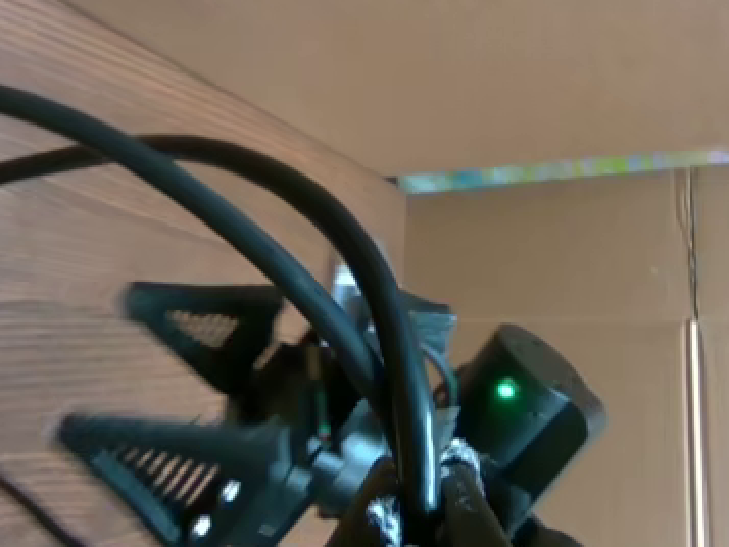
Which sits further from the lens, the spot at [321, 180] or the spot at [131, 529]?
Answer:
The spot at [321, 180]
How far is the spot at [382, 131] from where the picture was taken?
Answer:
84.4 cm
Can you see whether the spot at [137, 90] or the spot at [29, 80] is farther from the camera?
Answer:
The spot at [137, 90]
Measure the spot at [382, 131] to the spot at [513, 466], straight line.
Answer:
59.7 cm
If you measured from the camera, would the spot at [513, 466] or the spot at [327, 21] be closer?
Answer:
The spot at [513, 466]
